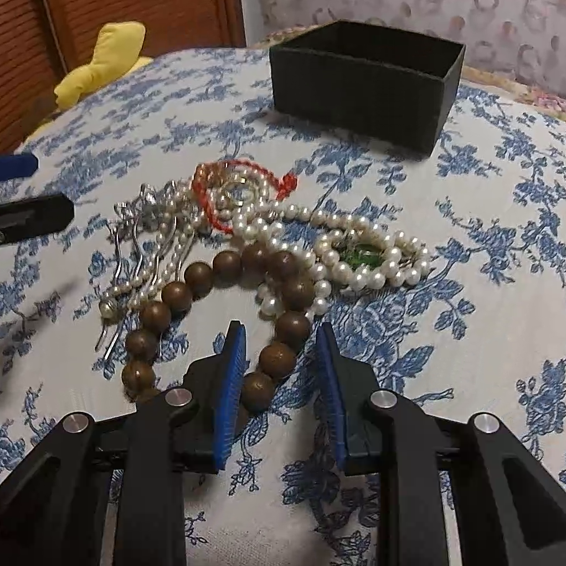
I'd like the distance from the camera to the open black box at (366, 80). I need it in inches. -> The depth is 7.8 in.
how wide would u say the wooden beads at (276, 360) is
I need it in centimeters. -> 1.4 cm or so.
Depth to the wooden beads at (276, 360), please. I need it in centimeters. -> About 11.9 cm.
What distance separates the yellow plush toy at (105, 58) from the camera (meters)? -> Roughly 0.521 m.
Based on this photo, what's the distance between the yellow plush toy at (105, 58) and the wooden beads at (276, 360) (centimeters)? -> I get 66.4 cm.
